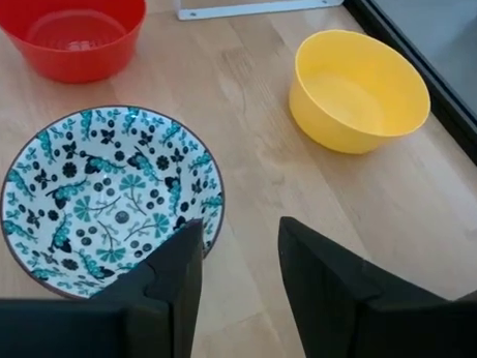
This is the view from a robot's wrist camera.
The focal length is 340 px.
<question>Does the yellow mini bowl at pixel <359, 95> fit in 7.5 inches of space side to side?</question>
<answer>Yep</answer>
